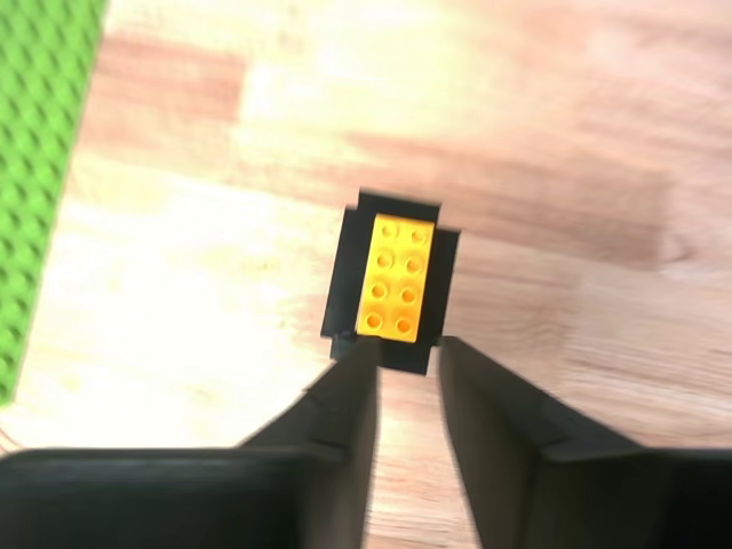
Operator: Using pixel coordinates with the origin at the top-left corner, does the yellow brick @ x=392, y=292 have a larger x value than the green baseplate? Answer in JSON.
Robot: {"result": "yes"}
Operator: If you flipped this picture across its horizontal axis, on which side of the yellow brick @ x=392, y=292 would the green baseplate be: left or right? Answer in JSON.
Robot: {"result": "left"}
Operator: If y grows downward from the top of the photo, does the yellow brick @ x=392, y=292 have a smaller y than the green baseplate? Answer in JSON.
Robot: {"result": "no"}
